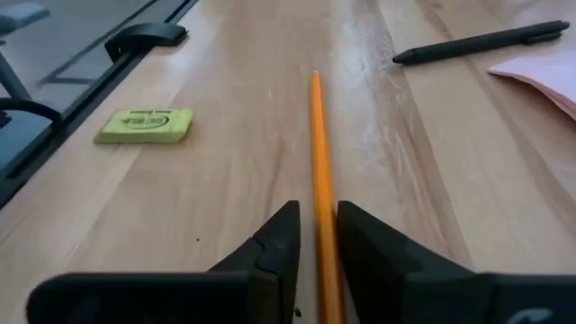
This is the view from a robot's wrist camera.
**Estimate the true distance between the pencil @ (320,180) and the spot at (181,76). Roughly is fine.**
about 125 millimeters

**Estimate the true distance between the spot at (505,44) and the spot at (209,40). Roughly is fine.**
about 208 millimeters

**Estimate the true distance between the spot at (294,35) and the spot at (372,205). Roughly is fine.**
about 157 millimeters

**Estimate the true distance between the spot at (195,81) and the spot at (311,110). Roughly is fine.**
about 79 millimeters

**Which one is less deep in the scene, the spot at (195,81) or the pencil @ (320,180)?**
the pencil @ (320,180)

**Give me the range from the camera to the spot at (311,110). Roughly is fine.**
about 154 millimeters

**Is the gap between the camera and the spot at (181,76) smaller than 300 millimeters?**
yes

**Compute the depth of the spot at (505,44) in camera coordinates. Roughly is fine.**
about 192 millimeters

